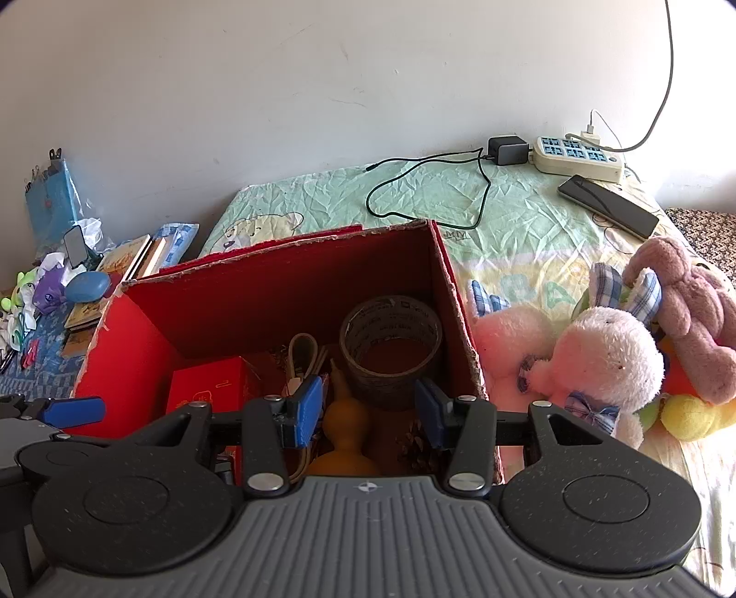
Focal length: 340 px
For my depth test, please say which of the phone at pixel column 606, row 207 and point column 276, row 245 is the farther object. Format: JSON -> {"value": "phone at pixel column 606, row 207"}
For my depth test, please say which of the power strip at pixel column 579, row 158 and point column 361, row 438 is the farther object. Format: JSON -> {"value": "power strip at pixel column 579, row 158"}
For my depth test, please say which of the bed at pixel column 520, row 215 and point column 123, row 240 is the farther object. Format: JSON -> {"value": "point column 123, row 240"}
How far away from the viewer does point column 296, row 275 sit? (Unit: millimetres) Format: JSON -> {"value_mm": 278}
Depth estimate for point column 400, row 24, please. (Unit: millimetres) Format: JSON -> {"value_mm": 429}
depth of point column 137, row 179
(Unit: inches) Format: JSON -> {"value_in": 24.4}
